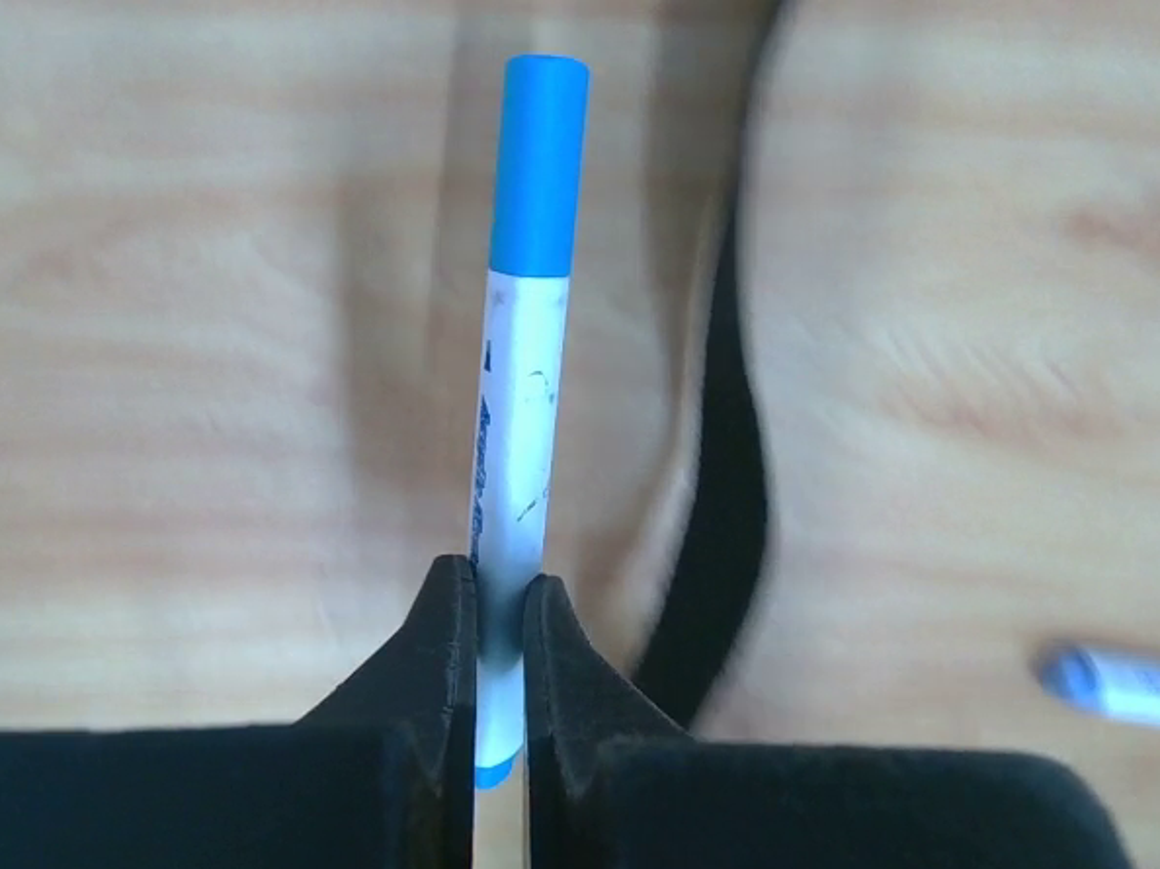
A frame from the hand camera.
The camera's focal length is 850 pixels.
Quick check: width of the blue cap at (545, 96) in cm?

1.1 centimetres.

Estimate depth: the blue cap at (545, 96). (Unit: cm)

11.5 centimetres.

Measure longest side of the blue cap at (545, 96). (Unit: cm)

3.0 centimetres.

